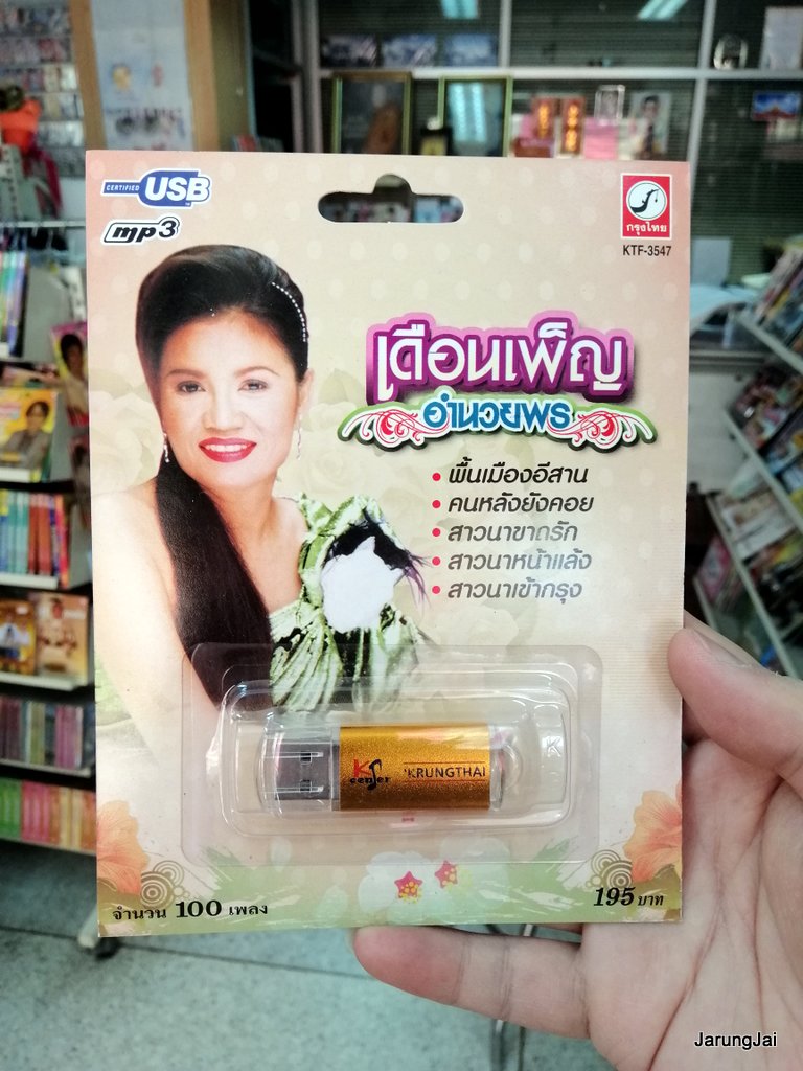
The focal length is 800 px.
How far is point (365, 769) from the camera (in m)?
0.165
